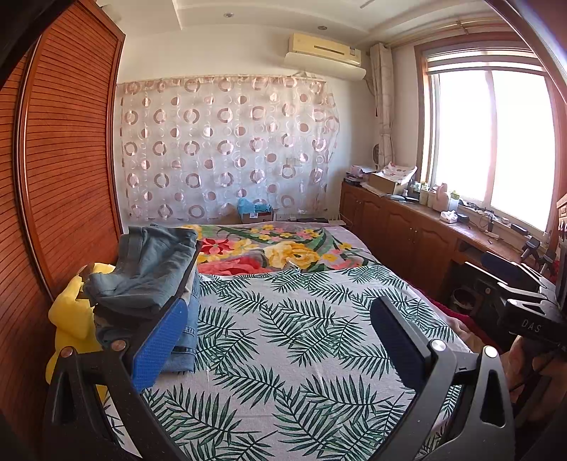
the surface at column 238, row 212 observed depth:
2086 mm
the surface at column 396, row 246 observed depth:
1572 mm
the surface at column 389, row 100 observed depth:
1644 mm
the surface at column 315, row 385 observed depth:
259 mm
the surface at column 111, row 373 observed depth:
47 mm
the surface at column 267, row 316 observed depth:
392 mm
